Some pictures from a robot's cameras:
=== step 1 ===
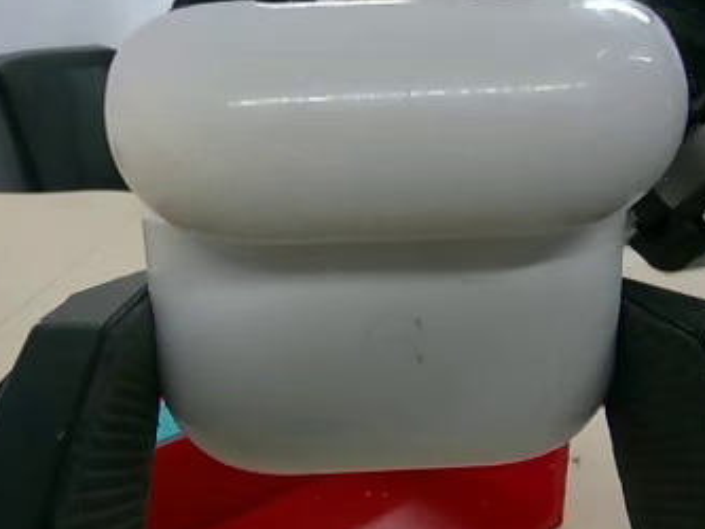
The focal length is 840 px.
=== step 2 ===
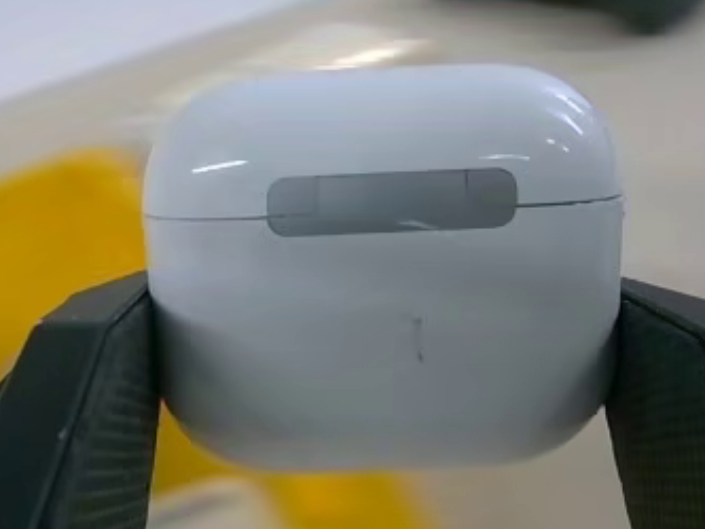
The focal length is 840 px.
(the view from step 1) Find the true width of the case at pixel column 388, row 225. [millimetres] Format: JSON {"result_mm": 50}
